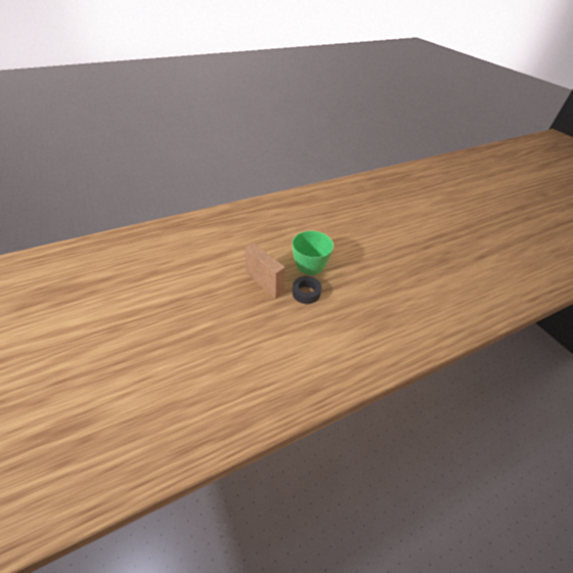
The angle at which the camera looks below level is 47°.
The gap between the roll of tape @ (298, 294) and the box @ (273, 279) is 14 mm.
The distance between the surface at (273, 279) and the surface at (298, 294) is 52 mm.
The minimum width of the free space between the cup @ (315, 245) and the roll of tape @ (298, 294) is 16 mm.
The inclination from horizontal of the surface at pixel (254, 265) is 90°.
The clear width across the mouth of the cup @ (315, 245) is 76 mm.
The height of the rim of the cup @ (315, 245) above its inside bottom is 50 mm.
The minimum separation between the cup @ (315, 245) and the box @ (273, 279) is 51 mm.
